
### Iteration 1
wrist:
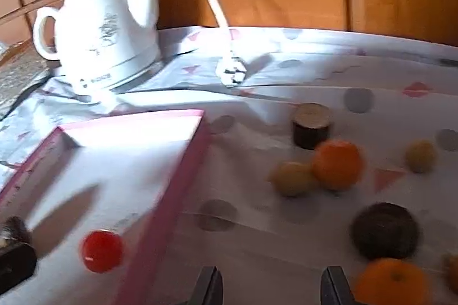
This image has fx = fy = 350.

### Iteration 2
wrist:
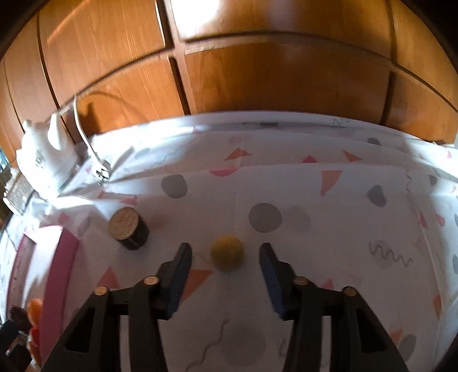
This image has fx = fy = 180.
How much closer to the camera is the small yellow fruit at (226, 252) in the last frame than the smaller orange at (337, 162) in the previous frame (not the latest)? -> 11.7 cm
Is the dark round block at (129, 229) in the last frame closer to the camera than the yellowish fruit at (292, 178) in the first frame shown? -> yes
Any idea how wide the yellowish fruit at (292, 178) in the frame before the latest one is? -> roughly 2.9 cm
